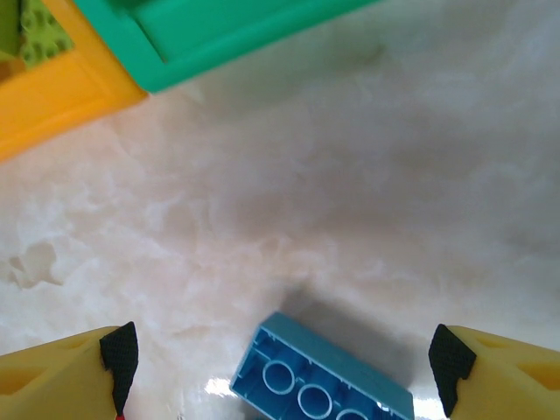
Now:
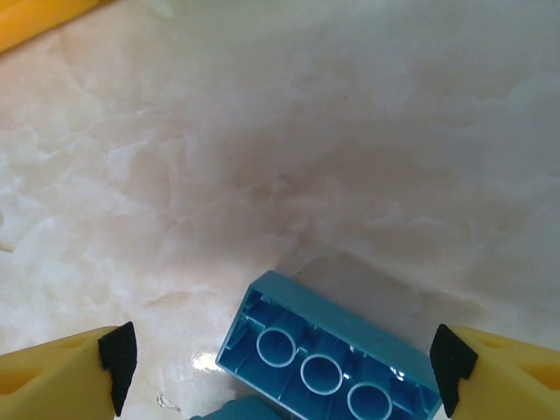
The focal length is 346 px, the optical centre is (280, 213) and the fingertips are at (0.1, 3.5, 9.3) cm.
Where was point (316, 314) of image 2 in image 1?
[312, 351]
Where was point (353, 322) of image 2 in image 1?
[344, 358]
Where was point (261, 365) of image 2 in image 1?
[266, 391]
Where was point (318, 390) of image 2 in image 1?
[312, 415]
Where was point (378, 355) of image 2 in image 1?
[361, 388]
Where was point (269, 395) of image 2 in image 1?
[272, 417]
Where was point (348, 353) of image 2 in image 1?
[339, 384]
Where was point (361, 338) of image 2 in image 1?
[349, 372]
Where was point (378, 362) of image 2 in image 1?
[361, 394]
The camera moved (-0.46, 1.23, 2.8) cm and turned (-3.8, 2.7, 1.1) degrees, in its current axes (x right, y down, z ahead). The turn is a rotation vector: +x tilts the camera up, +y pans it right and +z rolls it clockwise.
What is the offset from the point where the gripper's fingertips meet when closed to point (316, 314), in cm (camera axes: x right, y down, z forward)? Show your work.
In image 1: (312, 351)
Lens distortion: small
Without the rotation = (312, 351) rotated by (3.8, -2.7, -1.1) degrees = (297, 324)
Parallax in x = 297 - 316 = -19 px
Pixels from centre = 297 - 280 = 17 px
Depth = (focal length · move right - pixels from centre · move ahead) / parallax = (346 · (-0.46) - 17 · 2.8) / (-19) = (-159.16 - 47.6) / (-19) = -206.76 / (-19) = 10.9 cm
Right of the camera = (x - centre x) · depth / focal length = (316 - 280) · 10.9 / 346 = 1.1 cm
Down from the camera = (y - centre y) · depth / focal length = (314 - 213) · 10.9 / 346 = 3.2 cm
Offset = (right, down, depth) - fingertips = (1.1, 3.2, 10.9) - (0.1, 3.5, 9.3) = (1.0, -0.3, 1.6) cm
Between the fingers? no
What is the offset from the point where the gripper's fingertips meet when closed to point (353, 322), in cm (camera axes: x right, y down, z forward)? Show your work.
In image 1: (344, 358)
Lens distortion: small
Without the rotation = (344, 358) rotated by (3.8, -2.7, -1.1) degrees = (328, 330)
Parallax in x = 328 - 353 = -25 px
Pixels from centre = 328 - 280 = 48 px
Depth = (focal length · move right - pixels from centre · move ahead) / parallax = (346 · (-0.46) - 48 · 2.8) / (-25) = (-159.16 - 134.4) / (-25) = -293.56 / (-25) = 11.7 cm
Right of the camera = (x - centre x) · depth / focal length = (353 - 280) · 11.7 / 346 = 2.5 cm
Down from the camera = (y - centre y) · depth / focal length = (322 - 213) · 11.7 / 346 = 3.7 cm
Offset = (right, down, depth) - fingertips = (2.5, 3.7, 11.7) - (0.1, 3.5, 9.3) = (2.4, 0.2, 2.4) cm
Between the fingers? no
